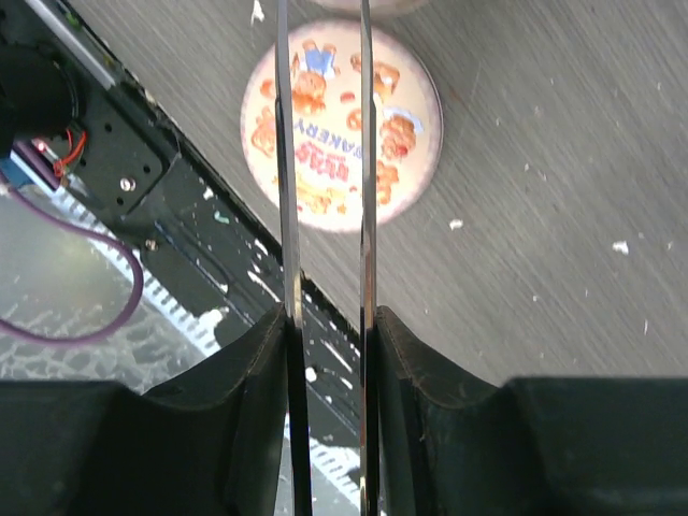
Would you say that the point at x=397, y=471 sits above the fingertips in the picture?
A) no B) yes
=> A
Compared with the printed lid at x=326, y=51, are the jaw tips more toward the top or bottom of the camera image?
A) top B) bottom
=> B
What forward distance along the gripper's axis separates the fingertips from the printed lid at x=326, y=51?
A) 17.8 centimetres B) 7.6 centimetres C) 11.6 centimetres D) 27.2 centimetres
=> A
